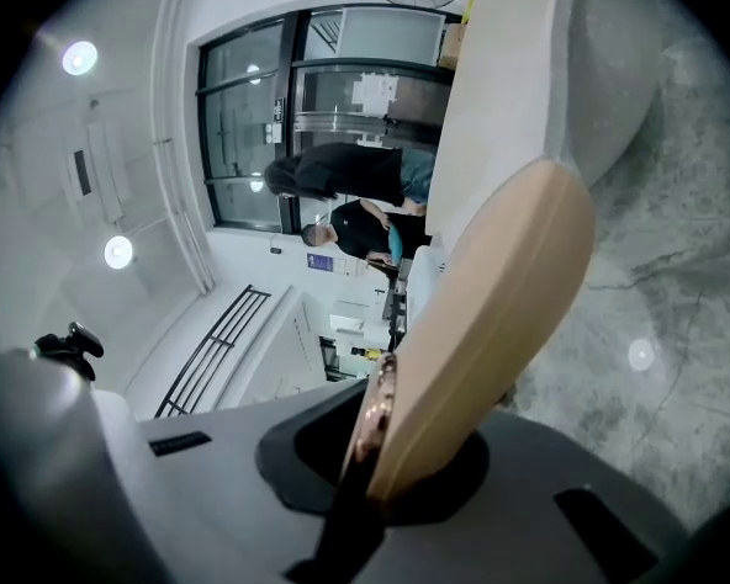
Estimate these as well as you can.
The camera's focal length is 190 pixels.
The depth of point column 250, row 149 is 2.38 meters.
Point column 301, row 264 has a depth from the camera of 3.22 meters.
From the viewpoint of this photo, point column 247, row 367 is 2.40 meters away.
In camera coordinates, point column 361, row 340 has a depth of 3.68 meters.
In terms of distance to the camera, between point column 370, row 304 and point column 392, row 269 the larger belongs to point column 370, row 304.
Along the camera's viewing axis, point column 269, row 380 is 3.23 meters out.
